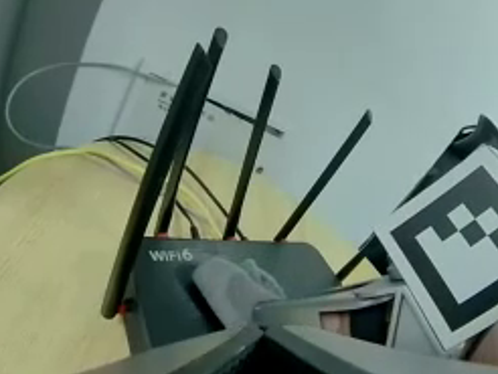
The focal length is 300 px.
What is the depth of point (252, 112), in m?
0.586
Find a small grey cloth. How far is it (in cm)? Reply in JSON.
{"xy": [233, 290], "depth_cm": 22.9}
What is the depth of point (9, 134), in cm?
57.0
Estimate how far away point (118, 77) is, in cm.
47.6
